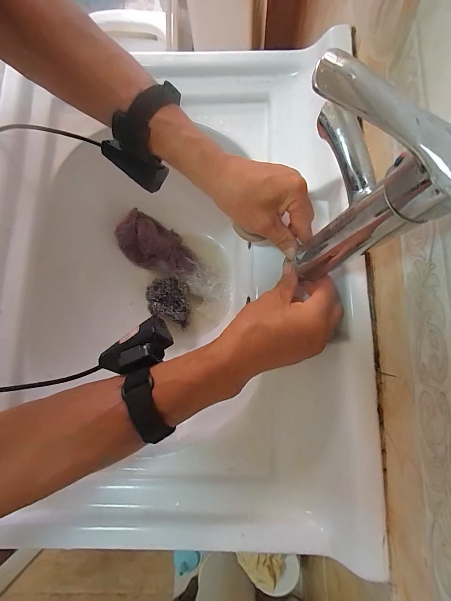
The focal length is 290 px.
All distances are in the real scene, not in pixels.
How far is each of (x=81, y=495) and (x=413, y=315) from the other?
38.5 centimetres

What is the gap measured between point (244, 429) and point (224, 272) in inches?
10.14

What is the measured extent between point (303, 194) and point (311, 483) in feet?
1.011

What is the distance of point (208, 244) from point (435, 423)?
1.353 ft

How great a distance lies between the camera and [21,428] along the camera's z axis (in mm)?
263

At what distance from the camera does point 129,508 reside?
13.19 inches

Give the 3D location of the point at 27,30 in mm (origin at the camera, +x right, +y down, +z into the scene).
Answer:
(-164, -228, 240)

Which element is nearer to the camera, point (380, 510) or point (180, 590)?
point (380, 510)

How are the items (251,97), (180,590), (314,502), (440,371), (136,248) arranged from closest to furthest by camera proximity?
1. (440,371)
2. (314,502)
3. (251,97)
4. (136,248)
5. (180,590)

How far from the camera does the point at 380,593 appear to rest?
0.302 meters

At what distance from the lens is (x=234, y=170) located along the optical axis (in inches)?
11.12

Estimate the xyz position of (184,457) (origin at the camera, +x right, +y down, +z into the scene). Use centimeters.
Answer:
(-4.5, 18.1, 36.3)

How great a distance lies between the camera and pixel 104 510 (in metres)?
0.336

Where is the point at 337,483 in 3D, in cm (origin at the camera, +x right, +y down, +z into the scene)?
(12.0, 18.8, 31.4)

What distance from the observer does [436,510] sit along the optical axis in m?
0.208

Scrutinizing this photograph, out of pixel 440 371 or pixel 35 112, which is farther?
pixel 35 112

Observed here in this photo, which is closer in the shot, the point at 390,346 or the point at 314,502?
the point at 390,346

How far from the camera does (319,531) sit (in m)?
0.311

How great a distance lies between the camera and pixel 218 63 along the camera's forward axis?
0.398 m

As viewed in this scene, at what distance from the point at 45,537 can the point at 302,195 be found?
0.440 m

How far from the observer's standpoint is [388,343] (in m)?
0.271

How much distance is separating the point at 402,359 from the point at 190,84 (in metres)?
0.448

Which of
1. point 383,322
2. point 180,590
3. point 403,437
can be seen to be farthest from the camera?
point 180,590
